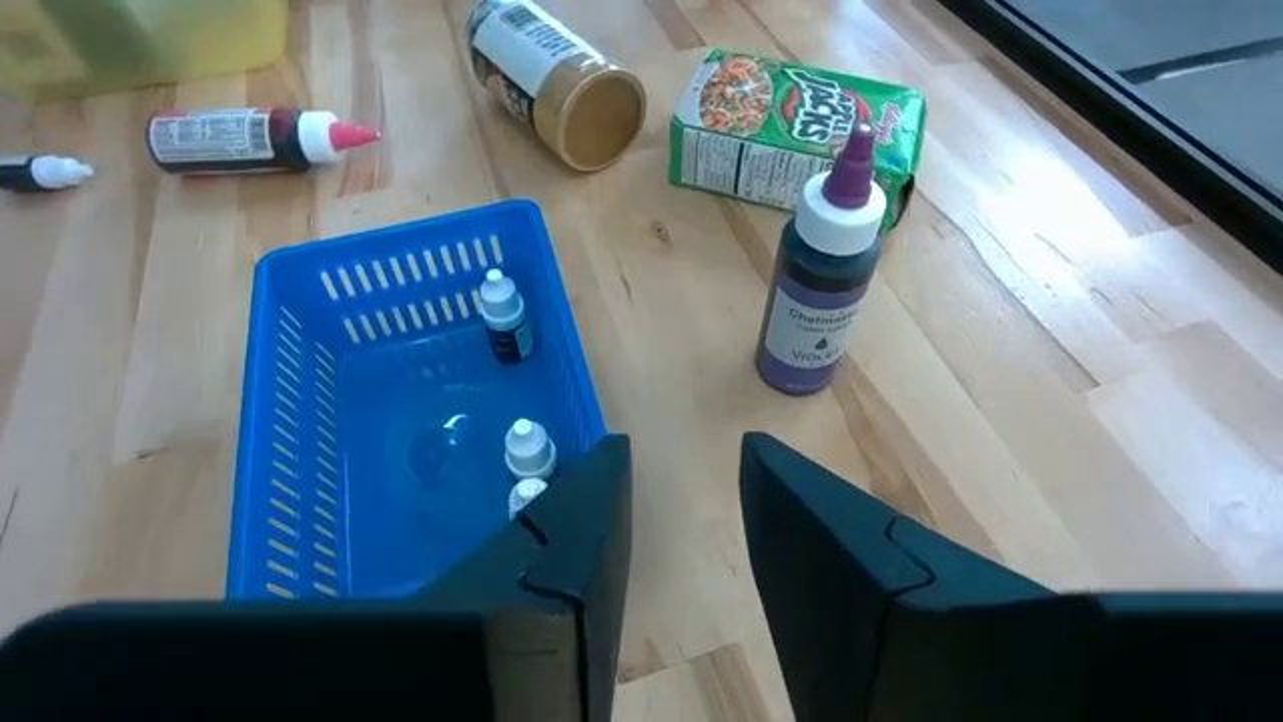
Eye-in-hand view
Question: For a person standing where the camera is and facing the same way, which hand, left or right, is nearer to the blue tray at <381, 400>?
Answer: left

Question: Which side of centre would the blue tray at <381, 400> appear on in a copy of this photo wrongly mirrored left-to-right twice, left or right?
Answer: left

